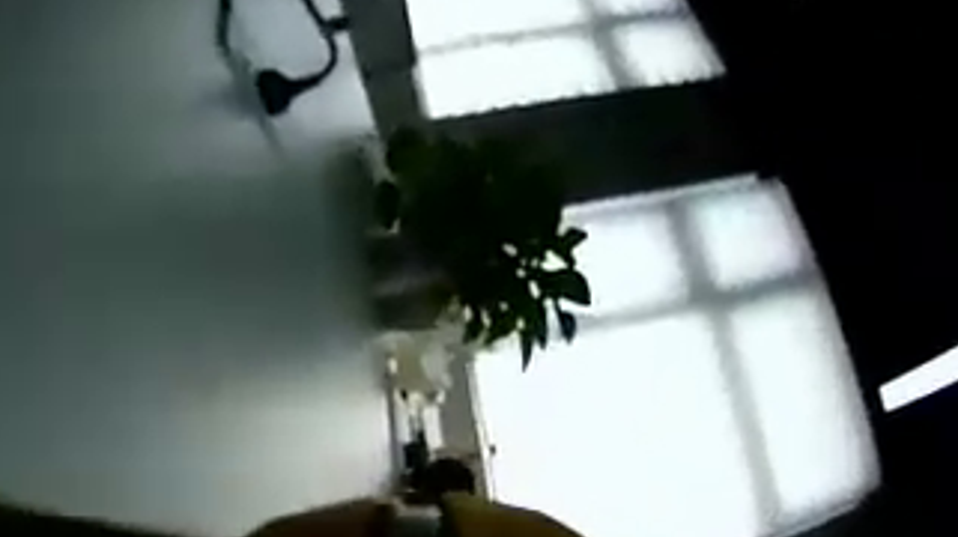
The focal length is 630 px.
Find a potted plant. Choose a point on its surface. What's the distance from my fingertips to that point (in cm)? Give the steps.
Where the fingertips would meet: pixel (404, 461), depth ~ 12.4 cm
Potted plant: pixel (467, 207), depth ~ 105.3 cm
Ahead = object depth - fingertip depth = 105.3 - 12.4 = 92.9 cm
Right of the fingertips ~ 8.7 cm
Down from the fingertips ~ -7.3 cm
Total distance = sqrt(ahead**2 + right**2 + down**2) = sqrt(92.9**2 + 8.7**2 + (-7.3)**2) = 93.6 cm
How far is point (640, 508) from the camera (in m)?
2.371
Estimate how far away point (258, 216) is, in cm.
37.7
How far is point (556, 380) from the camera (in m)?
2.658
